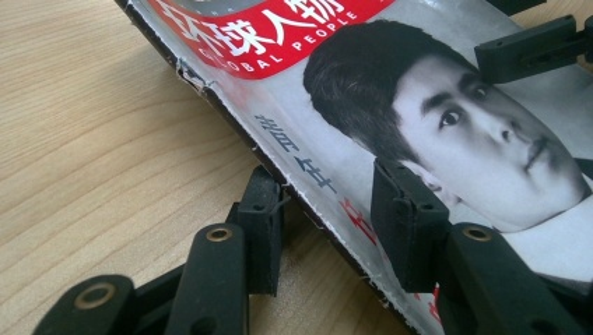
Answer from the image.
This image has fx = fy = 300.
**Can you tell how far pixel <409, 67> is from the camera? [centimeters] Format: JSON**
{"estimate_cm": 16.1}

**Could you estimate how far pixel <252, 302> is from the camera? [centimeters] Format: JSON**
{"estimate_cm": 9.8}

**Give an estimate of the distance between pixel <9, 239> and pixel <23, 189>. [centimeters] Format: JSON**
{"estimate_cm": 1.8}

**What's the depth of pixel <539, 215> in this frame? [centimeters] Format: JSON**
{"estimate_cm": 11.5}

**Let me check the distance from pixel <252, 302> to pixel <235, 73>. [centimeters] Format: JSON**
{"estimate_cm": 9.0}

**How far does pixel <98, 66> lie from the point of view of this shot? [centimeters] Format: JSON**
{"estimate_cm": 13.9}

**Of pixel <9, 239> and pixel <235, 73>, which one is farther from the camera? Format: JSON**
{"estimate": "pixel <235, 73>"}

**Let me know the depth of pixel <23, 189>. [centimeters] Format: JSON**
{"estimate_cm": 10.5}

